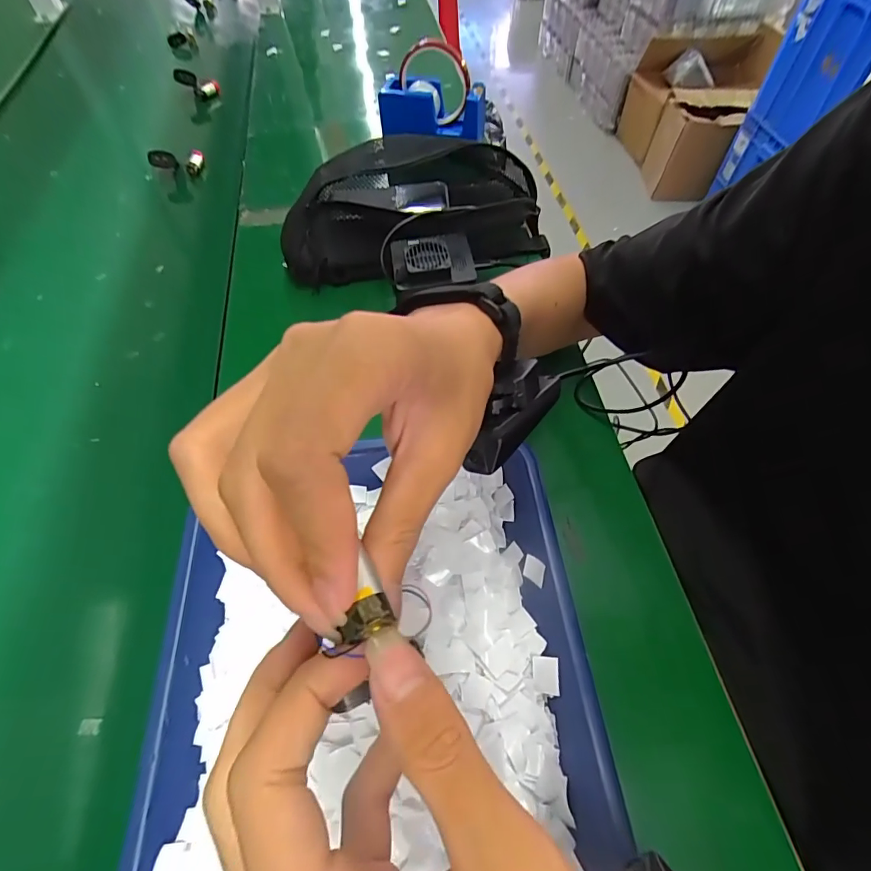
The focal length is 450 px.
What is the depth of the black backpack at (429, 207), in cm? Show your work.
Endpoints: (280, 239), (536, 185)
Physical span ≈ 29.4 cm
Apparent span = √((536 - 280)² + (239 - 185)²) = 262 px
Distance = focal length · physical span / apparent span = 450 · 29.4 / 262 = 50.5 cm
